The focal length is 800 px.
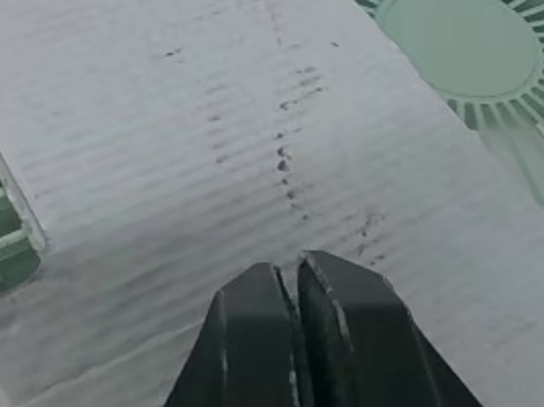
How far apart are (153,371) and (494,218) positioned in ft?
0.180

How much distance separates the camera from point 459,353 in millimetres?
104

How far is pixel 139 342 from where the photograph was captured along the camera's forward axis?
0.314 feet

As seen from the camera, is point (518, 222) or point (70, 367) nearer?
point (70, 367)

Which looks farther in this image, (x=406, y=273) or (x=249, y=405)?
(x=406, y=273)

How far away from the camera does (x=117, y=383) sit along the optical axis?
9.2 centimetres

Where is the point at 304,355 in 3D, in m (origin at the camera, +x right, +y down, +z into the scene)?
(0.003, 0.016, 0.084)

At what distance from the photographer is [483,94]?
13.6 centimetres

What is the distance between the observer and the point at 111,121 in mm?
115

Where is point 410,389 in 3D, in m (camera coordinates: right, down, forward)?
(0.012, 0.016, 0.071)

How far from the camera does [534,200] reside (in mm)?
123

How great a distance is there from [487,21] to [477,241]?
5.1cm

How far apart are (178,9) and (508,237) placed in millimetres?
63

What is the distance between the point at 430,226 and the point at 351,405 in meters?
0.051

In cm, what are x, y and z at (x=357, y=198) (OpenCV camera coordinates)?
(1.2, -0.1, 11.6)

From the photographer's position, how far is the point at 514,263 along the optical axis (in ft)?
0.375

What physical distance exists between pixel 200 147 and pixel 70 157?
0.018 meters

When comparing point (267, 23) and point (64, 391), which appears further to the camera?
point (267, 23)

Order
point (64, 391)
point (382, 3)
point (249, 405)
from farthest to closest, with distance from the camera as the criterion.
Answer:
1. point (382, 3)
2. point (64, 391)
3. point (249, 405)

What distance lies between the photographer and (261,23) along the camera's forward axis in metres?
0.134

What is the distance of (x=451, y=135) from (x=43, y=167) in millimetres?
62

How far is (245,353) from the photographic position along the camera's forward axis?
3.04 inches

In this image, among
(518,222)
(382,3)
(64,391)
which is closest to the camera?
(64,391)
